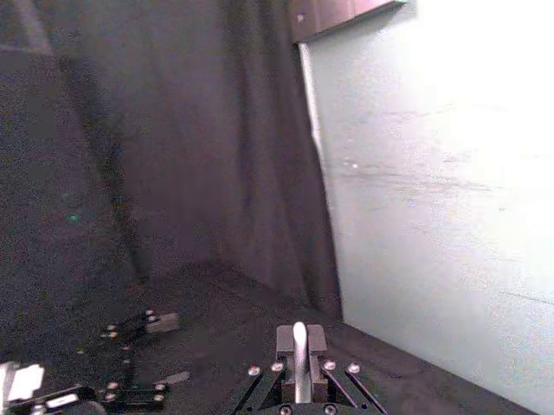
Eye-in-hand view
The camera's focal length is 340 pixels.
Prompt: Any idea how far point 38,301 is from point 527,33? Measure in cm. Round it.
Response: Estimated: 98 centimetres.

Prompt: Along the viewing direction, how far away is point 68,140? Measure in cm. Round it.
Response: Looks like 67 centimetres.

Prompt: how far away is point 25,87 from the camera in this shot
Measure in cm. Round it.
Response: Looks like 62 centimetres.

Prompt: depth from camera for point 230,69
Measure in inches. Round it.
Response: I'd estimate 31 inches.

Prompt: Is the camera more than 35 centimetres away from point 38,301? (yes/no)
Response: yes

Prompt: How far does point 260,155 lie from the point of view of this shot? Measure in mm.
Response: 853 millimetres or so.

